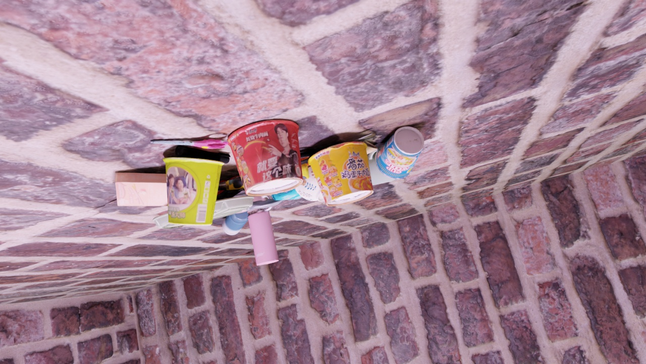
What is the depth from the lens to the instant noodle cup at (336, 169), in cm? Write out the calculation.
Edge pixels: (307, 164), (368, 147)
True size across the line of sight ~ 13.9 cm
Size in the image = sqrt((368 - 307)**2 + (164 - 147)**2) = 63 px
Focal length ~ 460 px
Distance = focal length * true size / size in the image = 460 * 13.9 / 63 = 101.5 cm
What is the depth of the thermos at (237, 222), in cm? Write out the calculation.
Edge pixels: (223, 221), (247, 221)
True size across the line of sight ~ 7.5 cm
Size in the image = 247 - 223 = 24 px
Distance = focal length * true size / size in the image = 460 * 7.5 / 24 = 143.8 cm
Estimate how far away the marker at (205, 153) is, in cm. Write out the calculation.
Edge pixels: (175, 150), (229, 158)
True size across the line of sight ~ 10.5 cm
Size in the image = sqrt((229 - 175)**2 + (158 - 150)**2) = 55 px
Distance = focal length * true size / size in the image = 460 * 10.5 / 55 = 87.8 cm
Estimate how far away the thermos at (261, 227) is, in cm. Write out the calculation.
Edge pixels: (255, 196), (267, 264)
True size across the line of sight ~ 19.9 cm
Size in the image = sqrt((267 - 255)**2 + (264 - 196)**2) = 69 px
Distance = focal length * true size / size in the image = 460 * 19.9 / 69 = 132.7 cm
